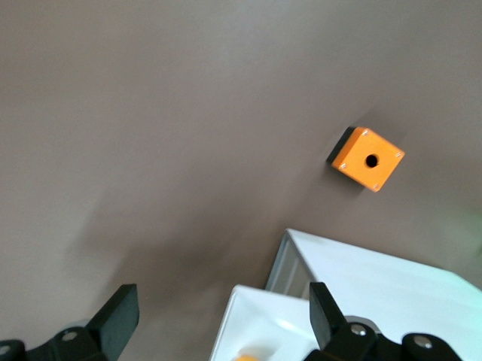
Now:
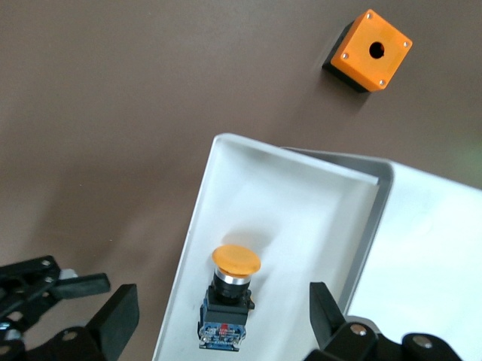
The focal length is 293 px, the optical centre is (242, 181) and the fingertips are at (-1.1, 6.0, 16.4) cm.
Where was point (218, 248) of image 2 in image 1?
[235, 359]
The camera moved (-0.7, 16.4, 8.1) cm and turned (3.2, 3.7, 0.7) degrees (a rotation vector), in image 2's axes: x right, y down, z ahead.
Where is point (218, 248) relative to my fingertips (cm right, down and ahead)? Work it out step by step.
Match in image 1: (235, 359)
Lens distortion: small
Corrected for the turn = (235, 359) rotated by (-3.2, -3.7, -0.7) degrees = (218, 383)
Parallax in y = 383 − 248 = 135 px
Pixels from centre = 383 − 181 = 202 px
Depth = (focal length × move down − pixels from centre × move ahead) / parallax = (293 × 16.4 − 202 × 8.1) / 135 = (4805.2 − 1636.2) / 135 = 3169 / 135 = 23.5 cm
Right of the camera = (x − centre x) × depth / focal length = (218 − 242) × 23.5 / 293 = -1.9 cm
Down from the camera = (y − centre y) × depth / focal length = (248 − 181) × 23.5 / 293 = 5.4 cm
Offset = (right, down, depth) − fingertips = (-1.9, 5.4, 23.5) − (-1.1, 6.0, 16.4) = (-0.8, -0.6, 7.1) cm
Would the fingertips close on that exact spot? no
